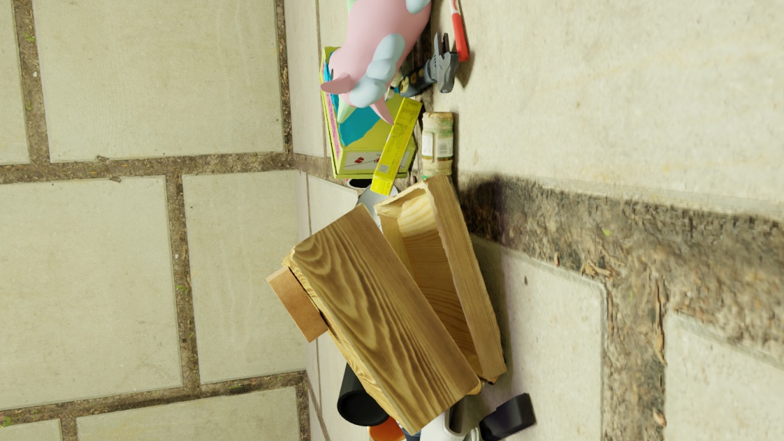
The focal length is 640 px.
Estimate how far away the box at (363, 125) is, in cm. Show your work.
Endpoints: (335, 46), (355, 178)
Real span ≈ 21.3 cm
Span in the image = √((355 - 335)² + (178 - 46)²) = 134 px
Distance = focal length × real span / span in the image = 640 × 21.3 / 134 = 101.7 cm
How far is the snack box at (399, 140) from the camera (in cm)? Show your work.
Endpoints: (412, 99), (378, 193)
Real span ≈ 14.0 cm
Span in the image = √((412 - 378)² + (193 - 99)²) = 100 px
Distance = focal length × real span / span in the image = 640 × 14.0 / 100 = 89.6 cm
